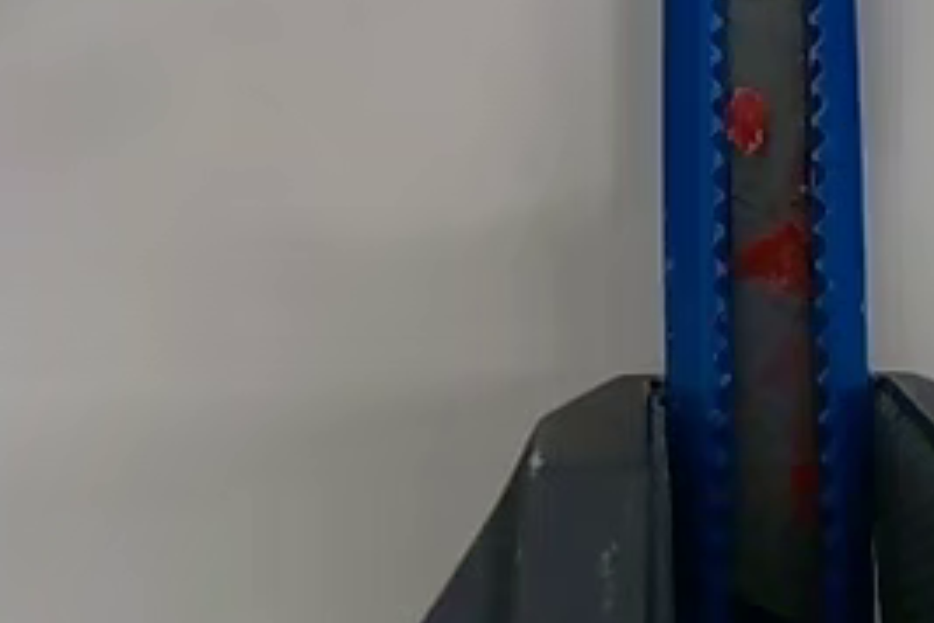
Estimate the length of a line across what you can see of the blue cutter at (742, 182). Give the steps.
Real size ≈ 1.5 cm
Edges: (666, 184), (862, 181)
Size in pixels = √((862 - 666)² + (184 - 181)²) = 196 px
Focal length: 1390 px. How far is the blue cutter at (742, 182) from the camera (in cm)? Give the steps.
Distance from the camera = focal length · real size / size in pixels = 1390 · 1.5 / 196 = 10.6 cm
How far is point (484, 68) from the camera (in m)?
0.116
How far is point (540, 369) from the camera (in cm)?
10.7
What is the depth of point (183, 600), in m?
0.105
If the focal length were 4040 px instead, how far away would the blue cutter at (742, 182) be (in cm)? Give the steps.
Distance from the camera = focal length · real size / size in pixels = 4040 · 1.5 / 196 = 30.9 cm
